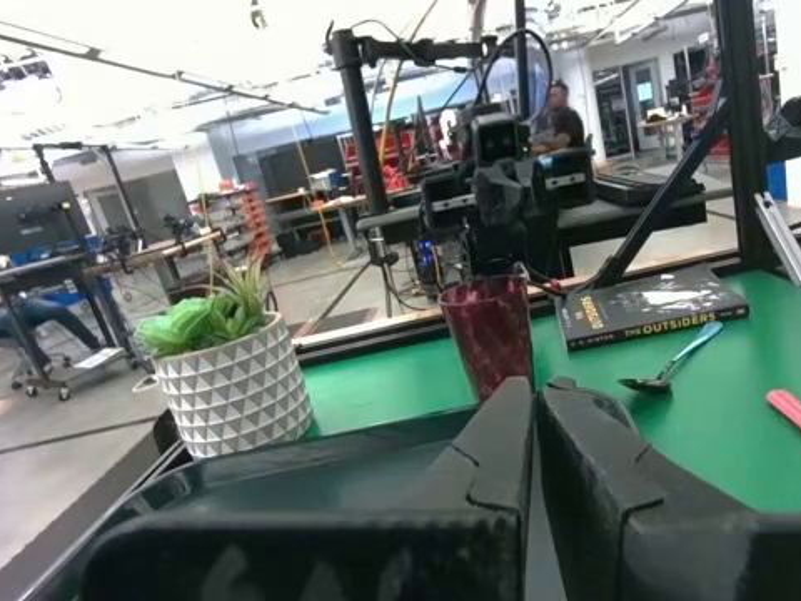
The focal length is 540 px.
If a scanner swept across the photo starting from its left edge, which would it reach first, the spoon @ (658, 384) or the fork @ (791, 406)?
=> The spoon
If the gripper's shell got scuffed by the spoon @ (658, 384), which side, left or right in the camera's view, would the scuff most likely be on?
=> Right
